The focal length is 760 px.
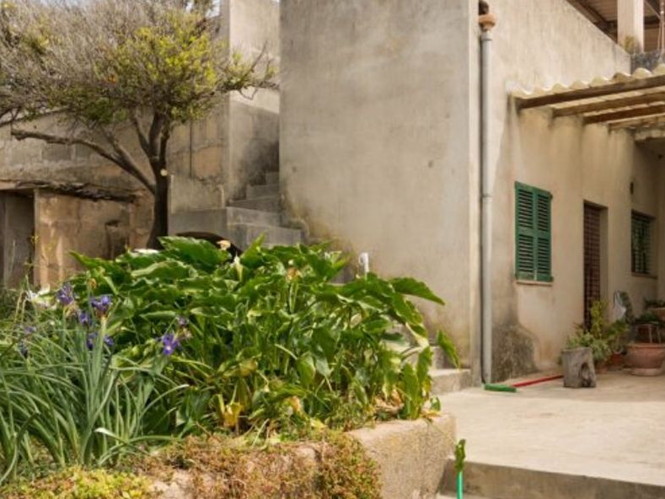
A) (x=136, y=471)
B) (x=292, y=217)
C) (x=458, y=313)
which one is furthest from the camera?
(x=292, y=217)

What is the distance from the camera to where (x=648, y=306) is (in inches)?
433

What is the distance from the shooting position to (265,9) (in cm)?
1088

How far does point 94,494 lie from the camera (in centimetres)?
229

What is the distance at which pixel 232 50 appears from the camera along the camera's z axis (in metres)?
9.97

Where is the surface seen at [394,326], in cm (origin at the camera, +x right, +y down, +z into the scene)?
(36, 45, 430)

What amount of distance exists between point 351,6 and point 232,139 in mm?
2288

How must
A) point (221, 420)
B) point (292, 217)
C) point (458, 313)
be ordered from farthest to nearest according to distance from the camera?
point (292, 217) > point (458, 313) > point (221, 420)

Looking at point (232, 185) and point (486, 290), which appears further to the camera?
point (232, 185)

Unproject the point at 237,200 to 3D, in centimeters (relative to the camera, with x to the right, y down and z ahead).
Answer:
(-118, -60, 963)

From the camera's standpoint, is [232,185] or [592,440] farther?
[232,185]

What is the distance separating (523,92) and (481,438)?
467cm

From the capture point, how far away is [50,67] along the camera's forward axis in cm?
945

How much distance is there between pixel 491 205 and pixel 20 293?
5.10m

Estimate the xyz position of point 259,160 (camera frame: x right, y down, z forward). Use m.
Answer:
(-0.94, -1.14, 10.07)

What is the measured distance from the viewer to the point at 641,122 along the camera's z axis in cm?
1006

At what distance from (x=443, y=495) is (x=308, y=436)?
3.39 feet

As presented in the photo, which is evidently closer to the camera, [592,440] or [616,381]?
[592,440]

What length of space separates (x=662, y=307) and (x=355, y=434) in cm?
853

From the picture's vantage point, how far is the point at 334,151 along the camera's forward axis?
8521mm

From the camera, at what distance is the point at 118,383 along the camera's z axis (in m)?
2.95

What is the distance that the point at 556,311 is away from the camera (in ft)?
29.0

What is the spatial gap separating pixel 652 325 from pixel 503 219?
346cm
